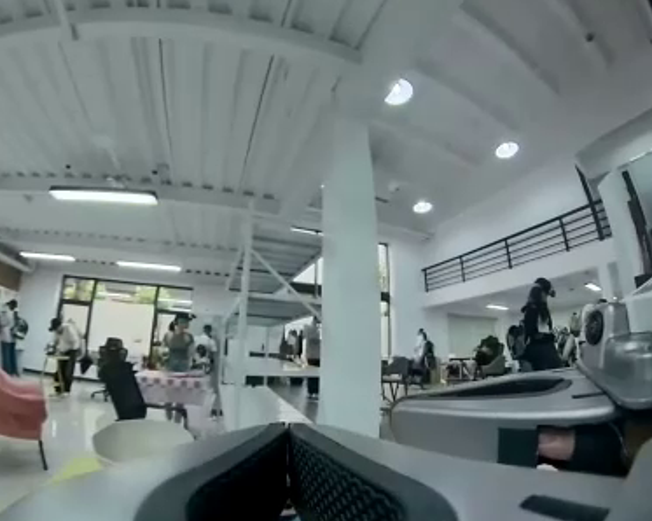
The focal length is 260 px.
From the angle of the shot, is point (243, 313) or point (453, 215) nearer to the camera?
point (243, 313)

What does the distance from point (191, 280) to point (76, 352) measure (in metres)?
2.554

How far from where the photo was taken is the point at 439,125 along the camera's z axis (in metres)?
4.200

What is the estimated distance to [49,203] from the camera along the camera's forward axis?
2.525 m

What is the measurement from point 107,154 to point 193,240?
2.233m

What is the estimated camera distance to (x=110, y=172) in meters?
2.284

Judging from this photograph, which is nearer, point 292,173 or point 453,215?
point 292,173

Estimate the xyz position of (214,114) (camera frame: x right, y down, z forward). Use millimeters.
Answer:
(-848, -1190, 1880)

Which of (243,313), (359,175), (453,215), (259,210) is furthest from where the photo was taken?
(453,215)

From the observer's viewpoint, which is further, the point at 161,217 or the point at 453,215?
the point at 453,215

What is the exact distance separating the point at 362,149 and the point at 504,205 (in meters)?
5.757

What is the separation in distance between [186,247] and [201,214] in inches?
49.97

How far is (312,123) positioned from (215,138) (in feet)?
2.780

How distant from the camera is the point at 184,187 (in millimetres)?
2680

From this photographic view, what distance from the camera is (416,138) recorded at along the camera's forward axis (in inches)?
178.59

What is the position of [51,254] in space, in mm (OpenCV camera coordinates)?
(-4830, -268, 3253)

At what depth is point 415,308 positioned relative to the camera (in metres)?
7.070

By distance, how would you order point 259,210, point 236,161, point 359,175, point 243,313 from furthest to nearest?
1. point 259,210
2. point 236,161
3. point 359,175
4. point 243,313

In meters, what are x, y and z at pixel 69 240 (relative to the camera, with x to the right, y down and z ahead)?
(-4.496, -0.502, 3.420)

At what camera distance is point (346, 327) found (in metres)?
1.271

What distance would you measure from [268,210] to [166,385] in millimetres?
2218

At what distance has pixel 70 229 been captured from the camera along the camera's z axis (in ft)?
10.795

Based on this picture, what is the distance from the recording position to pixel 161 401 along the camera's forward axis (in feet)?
6.976
